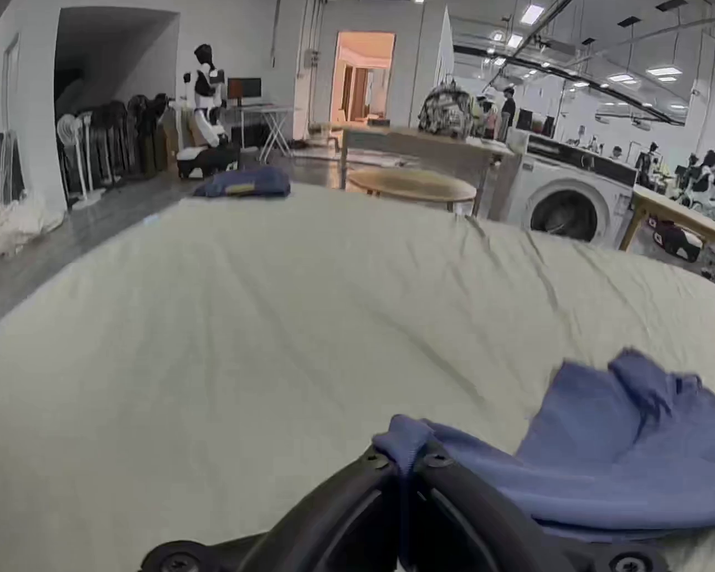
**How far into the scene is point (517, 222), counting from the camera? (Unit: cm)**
134 centimetres

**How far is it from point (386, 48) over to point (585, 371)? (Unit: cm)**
688 centimetres

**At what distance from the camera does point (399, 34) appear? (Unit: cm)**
472 centimetres

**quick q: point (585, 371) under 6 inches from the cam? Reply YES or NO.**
NO

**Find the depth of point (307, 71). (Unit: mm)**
5170 millimetres

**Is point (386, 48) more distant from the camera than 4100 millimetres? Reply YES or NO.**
YES

